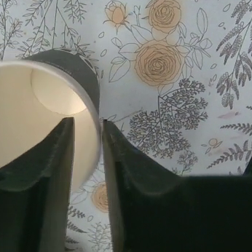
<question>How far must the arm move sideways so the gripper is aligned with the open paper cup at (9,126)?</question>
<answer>56 millimetres to the left.</answer>
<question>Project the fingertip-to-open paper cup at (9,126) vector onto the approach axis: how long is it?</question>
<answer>27 millimetres.</answer>
